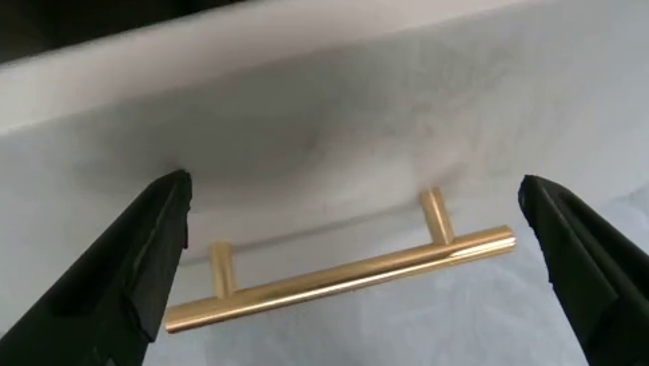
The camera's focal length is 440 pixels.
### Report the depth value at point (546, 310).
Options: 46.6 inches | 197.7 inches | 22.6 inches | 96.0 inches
22.6 inches

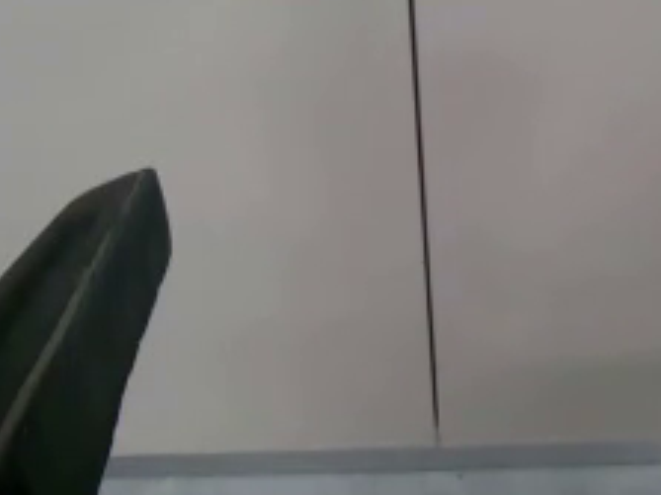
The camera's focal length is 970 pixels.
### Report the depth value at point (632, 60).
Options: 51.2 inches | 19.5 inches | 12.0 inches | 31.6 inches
19.5 inches

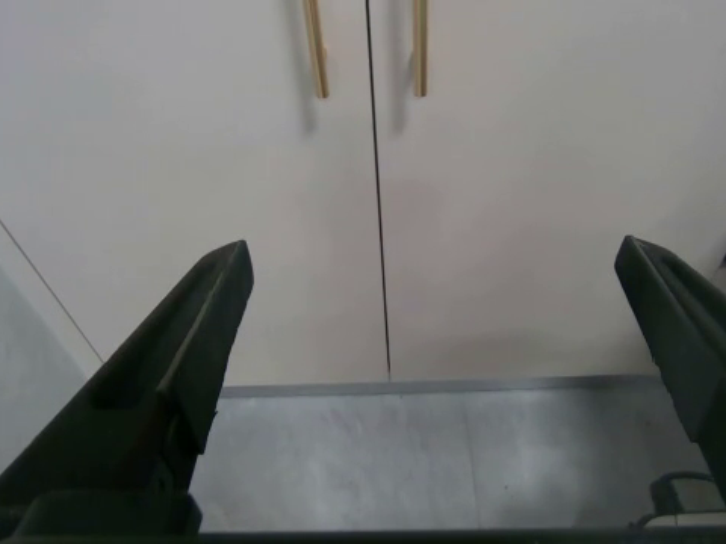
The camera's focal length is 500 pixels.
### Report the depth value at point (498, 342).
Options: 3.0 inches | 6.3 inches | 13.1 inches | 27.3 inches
27.3 inches

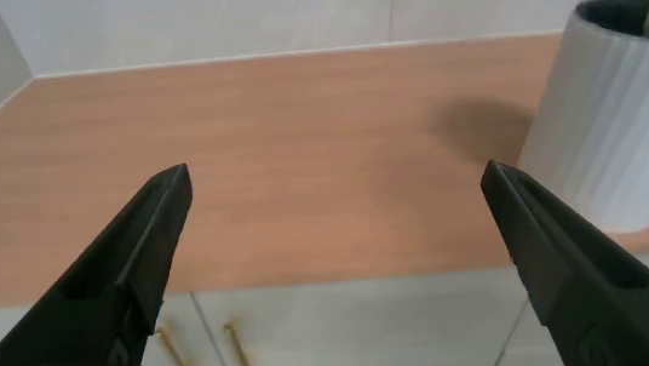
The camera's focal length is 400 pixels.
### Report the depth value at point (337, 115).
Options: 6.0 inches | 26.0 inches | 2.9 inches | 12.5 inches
26.0 inches

